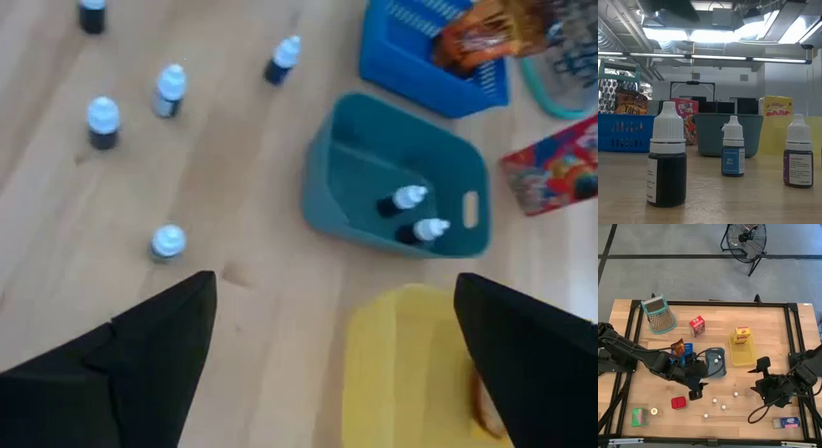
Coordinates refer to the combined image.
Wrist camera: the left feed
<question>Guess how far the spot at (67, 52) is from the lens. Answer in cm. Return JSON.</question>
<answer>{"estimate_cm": 27.9}</answer>
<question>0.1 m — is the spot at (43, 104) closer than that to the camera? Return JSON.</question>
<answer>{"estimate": false}</answer>
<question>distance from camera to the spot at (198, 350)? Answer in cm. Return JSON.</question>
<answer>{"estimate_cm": 9.3}</answer>
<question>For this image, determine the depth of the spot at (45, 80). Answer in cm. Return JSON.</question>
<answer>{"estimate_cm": 26.7}</answer>
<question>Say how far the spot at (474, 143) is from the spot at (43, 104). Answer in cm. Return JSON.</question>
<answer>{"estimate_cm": 40.1}</answer>
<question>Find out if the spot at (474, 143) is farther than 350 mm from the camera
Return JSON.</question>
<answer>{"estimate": true}</answer>
